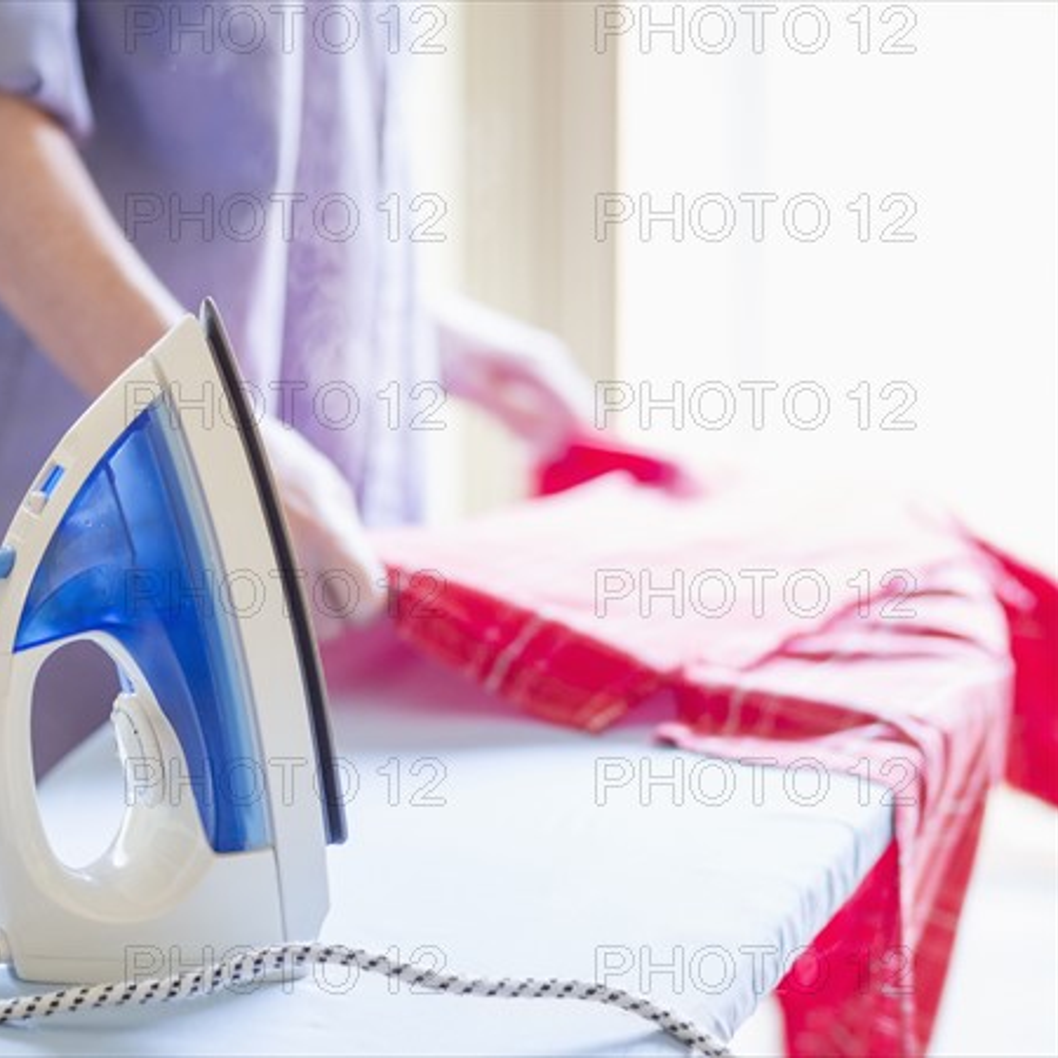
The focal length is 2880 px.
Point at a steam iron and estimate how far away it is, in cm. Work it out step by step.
Pixel: (177, 673)
Edges: (158, 974), (182, 320)
Span in the image = √((182 − 158)² + (974 − 320)²) = 654 px
Actual span ≈ 27.5 cm
Depth = focal length × actual span ÷ span in the image = 2880 × 27.5 ÷ 654 = 121.1 cm
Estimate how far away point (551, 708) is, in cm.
156.8
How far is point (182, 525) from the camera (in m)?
1.21
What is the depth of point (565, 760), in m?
1.50
